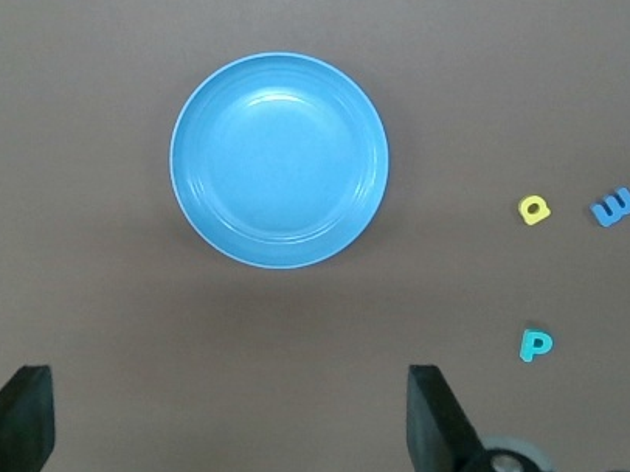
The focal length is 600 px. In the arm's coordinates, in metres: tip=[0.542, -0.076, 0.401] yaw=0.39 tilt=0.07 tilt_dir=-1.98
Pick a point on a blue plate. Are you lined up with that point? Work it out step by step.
Blue plate: pixel (276, 152)
Going straight down, the gripper lands at: (281, 158)
Error right in the picture ≈ -0.004 m
Error up in the picture ≈ 0.005 m
Picture right, in the arm's axes = (cos(yaw), sin(yaw)) = (cos(0.39), sin(0.39)) = (0.925, 0.380)
Picture up, in the arm's axes = (-sin(yaw), cos(yaw)) = (-0.380, 0.925)
Move = error right × picture right + error up × picture up = -0.004 × (0.925, 0.380) + 0.005 × (-0.380, 0.925) = (-0.006, 0.003) m
Goal = tip + move = (0.542, -0.076) + (-0.006, 0.003) = (0.536, -0.073) m
Length of the move = √((-0.006)² + 0.003²) = 0.007 m
Lined up (within 0.02 m)? 0.007 < 0.02, so yes
